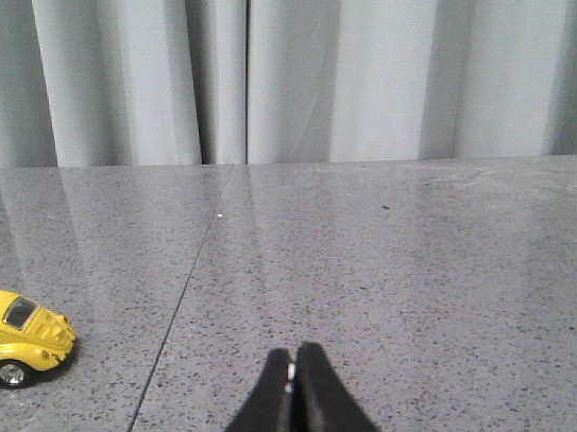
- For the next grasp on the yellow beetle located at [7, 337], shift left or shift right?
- left
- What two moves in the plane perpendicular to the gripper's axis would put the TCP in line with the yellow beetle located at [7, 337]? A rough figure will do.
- 14 centimeters left, 6 centimeters down
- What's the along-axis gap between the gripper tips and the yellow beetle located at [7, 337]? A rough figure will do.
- 13 centimeters
